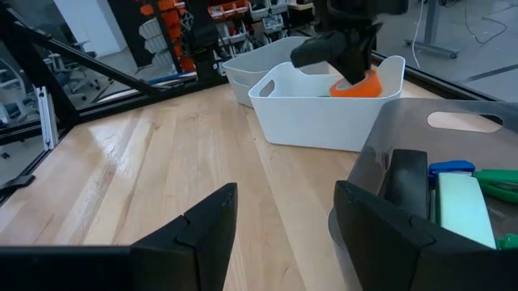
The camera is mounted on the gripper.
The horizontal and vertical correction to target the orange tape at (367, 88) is 128 millimetres to the right and 9 millimetres up.
